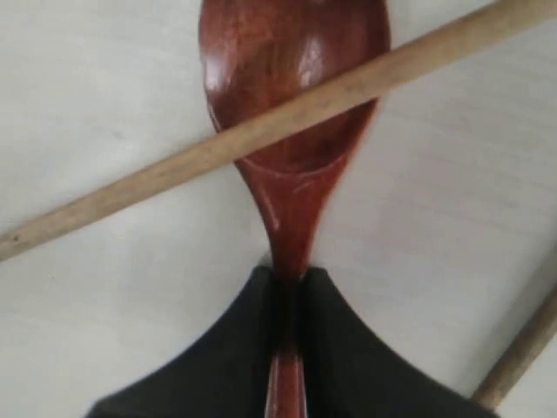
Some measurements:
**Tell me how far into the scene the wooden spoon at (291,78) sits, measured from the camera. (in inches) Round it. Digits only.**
4

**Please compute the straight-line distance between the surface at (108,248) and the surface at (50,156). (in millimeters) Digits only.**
30

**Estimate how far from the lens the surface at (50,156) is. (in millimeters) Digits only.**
114

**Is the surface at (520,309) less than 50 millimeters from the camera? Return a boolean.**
False

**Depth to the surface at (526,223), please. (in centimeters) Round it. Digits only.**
11

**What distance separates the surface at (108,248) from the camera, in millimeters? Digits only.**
124

